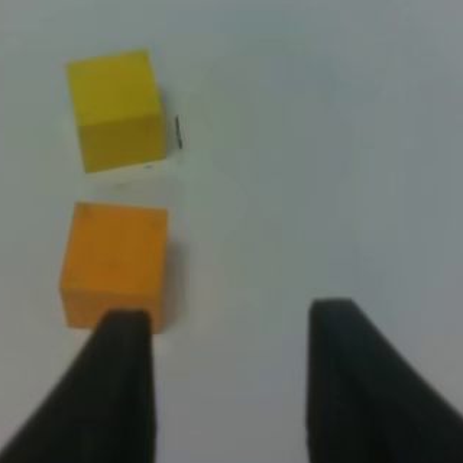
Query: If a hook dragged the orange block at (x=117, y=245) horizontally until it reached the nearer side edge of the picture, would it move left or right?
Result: left
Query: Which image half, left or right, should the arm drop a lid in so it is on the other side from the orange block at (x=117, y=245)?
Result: right
